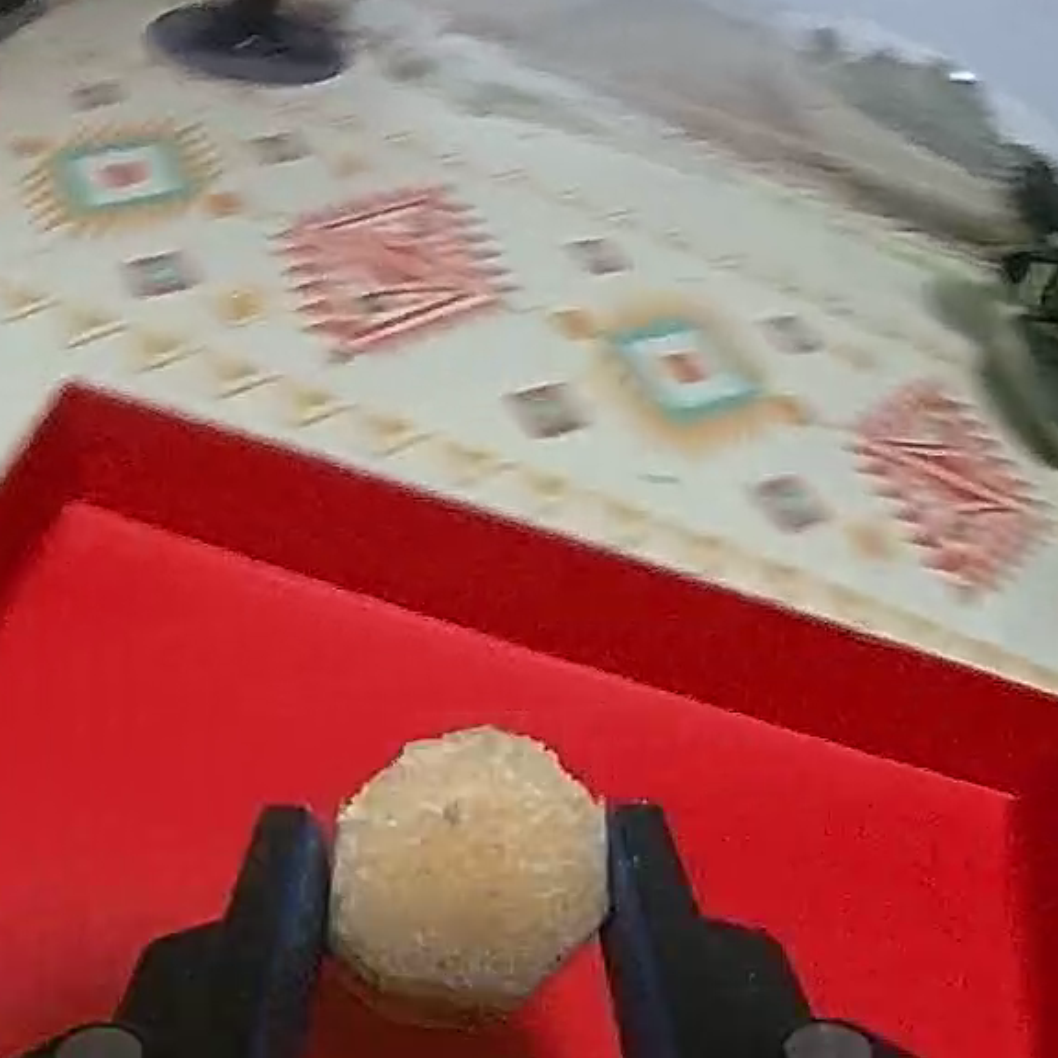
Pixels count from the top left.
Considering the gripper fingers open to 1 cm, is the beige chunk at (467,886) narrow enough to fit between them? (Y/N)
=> N
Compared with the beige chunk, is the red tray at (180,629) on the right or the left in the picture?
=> Left
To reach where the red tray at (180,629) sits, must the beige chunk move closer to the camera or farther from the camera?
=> Farther
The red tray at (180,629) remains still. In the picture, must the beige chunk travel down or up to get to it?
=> Up
